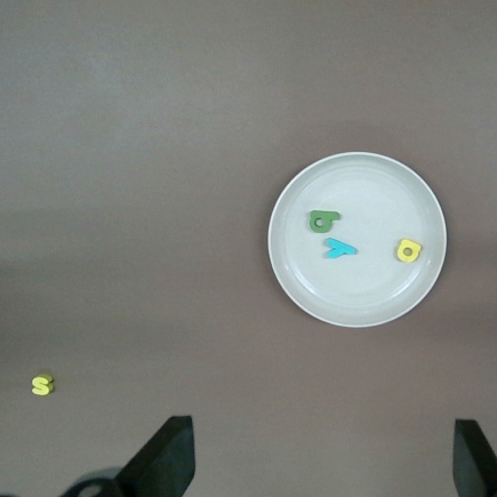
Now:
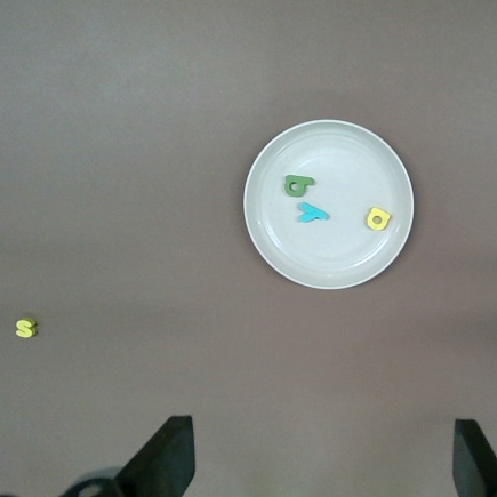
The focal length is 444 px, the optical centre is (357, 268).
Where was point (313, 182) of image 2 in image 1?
[339, 216]
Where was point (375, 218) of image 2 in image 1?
[405, 250]
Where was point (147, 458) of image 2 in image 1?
on the gripper
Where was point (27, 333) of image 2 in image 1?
[44, 390]
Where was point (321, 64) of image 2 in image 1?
[342, 94]
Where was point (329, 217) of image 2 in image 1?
[357, 252]
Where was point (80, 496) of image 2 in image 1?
on the gripper
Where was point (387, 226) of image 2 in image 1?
[419, 258]
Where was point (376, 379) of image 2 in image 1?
[412, 416]
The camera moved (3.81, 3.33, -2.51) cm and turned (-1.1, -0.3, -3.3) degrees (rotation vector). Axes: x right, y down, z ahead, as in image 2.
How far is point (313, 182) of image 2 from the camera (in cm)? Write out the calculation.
In image 1: (339, 216)
Lens distortion: small
Corrected for the turn = (339, 216) rotated by (1.1, 0.3, 3.3) degrees = (345, 206)
Parallax in x = 345 - 313 = 32 px
Pixels from centre = 345 - 357 = -12 px
Depth = (focal length * move right - pixels from centre * move ahead) / parallax = (444 * 3.81 - (-12) * (-2.51)) / 32 = (1691.64 - 30.12) / 32 = 1661.52 / 32 = 51.9 cm
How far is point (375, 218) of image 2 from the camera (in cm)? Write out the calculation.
In image 1: (405, 250)
Lens distortion: small
Corrected for the turn = (405, 250) rotated by (1.1, 0.3, 3.3) degrees = (409, 244)
Parallax in x = 409 - 375 = 34 px
Pixels from centre = 409 - 357 = 52 px
Depth = (focal length * move right - pixels from centre * move ahead) / parallax = (444 * 3.81 - 52 * (-2.51)) / 34 = (1691.64 - (-130.52)) / 34 = 1822.16 / 34 = 53.6 cm
